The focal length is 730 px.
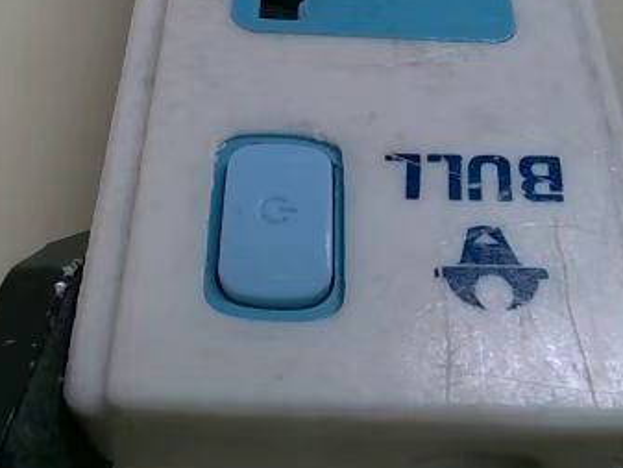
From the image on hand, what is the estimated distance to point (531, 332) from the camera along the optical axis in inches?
2.69

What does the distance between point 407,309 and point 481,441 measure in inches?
0.53

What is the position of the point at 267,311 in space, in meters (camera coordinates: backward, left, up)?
(-0.067, 0.004, -0.007)

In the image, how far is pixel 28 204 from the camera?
0.352 feet

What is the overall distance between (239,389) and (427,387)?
0.054 ft

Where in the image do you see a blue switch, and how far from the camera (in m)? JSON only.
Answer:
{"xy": [278, 226], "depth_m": 0.071}

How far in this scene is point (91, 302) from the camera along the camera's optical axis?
6.8cm

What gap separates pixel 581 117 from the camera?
0.080 m

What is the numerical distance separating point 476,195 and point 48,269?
45 mm

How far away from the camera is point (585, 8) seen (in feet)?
0.290

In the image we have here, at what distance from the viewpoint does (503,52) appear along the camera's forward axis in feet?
0.274

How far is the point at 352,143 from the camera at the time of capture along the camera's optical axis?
0.251 feet

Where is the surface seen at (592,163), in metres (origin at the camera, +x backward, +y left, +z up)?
(-0.077, -0.029, 0.007)

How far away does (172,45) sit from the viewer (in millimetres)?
82

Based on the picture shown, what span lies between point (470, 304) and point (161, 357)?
0.094 feet
